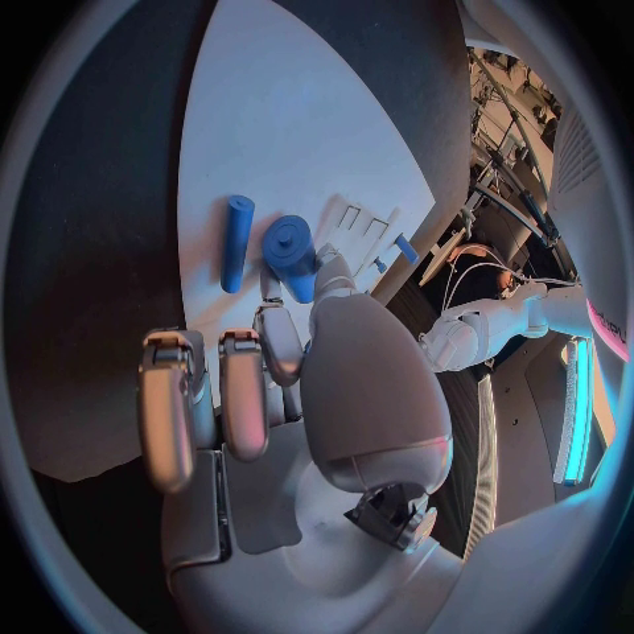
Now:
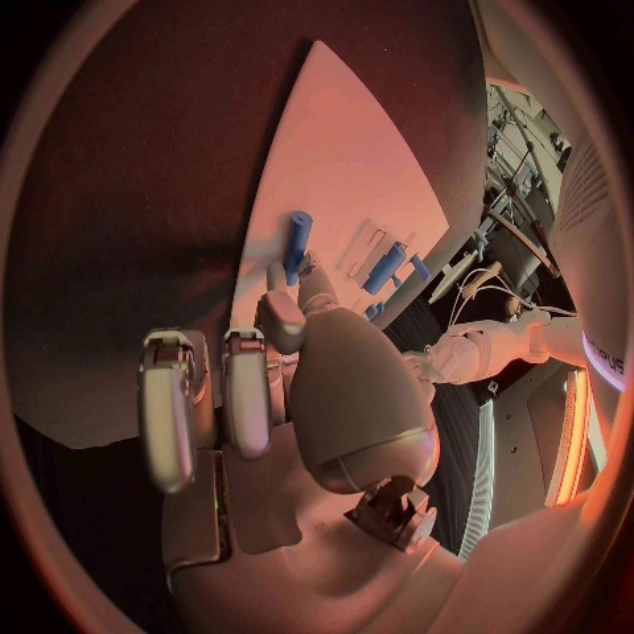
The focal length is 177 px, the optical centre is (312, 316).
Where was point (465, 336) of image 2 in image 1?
[461, 319]
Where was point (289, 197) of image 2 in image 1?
[222, 177]
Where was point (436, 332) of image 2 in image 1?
[430, 314]
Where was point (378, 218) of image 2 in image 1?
[349, 193]
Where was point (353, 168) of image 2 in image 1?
[304, 129]
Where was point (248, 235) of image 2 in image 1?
[180, 235]
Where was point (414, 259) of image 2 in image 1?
[399, 240]
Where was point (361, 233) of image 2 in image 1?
[330, 212]
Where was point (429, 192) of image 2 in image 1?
[411, 160]
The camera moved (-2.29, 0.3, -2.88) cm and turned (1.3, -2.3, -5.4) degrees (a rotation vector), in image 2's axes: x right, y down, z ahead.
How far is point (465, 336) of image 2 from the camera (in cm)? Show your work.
Same point in image 1: (461, 319)
Lens distortion: too large to triangulate
Depth ≈ 32.7 cm
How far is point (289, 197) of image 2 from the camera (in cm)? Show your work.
Same point in image 1: (222, 177)
Lens distortion: too large to triangulate
Depth ≈ 10.5 cm
